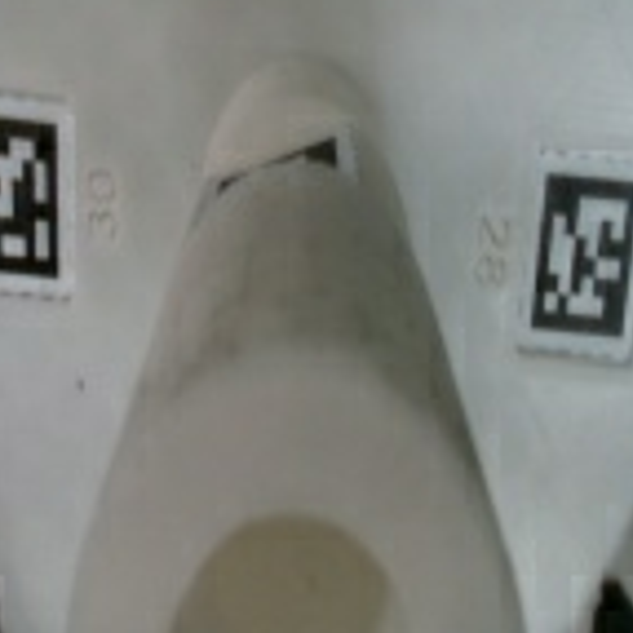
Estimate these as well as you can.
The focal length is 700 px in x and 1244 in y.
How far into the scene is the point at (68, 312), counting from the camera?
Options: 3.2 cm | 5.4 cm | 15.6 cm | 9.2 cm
15.6 cm
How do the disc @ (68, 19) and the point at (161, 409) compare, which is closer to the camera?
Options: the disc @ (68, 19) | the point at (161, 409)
the point at (161, 409)
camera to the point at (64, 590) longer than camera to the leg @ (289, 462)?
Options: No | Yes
Yes
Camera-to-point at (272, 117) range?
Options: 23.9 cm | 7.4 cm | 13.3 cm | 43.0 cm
13.3 cm
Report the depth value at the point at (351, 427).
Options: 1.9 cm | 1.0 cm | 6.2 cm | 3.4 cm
6.2 cm
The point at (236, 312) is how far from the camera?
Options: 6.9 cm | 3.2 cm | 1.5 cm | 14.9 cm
6.9 cm
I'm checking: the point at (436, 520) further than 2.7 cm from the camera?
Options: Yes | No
Yes
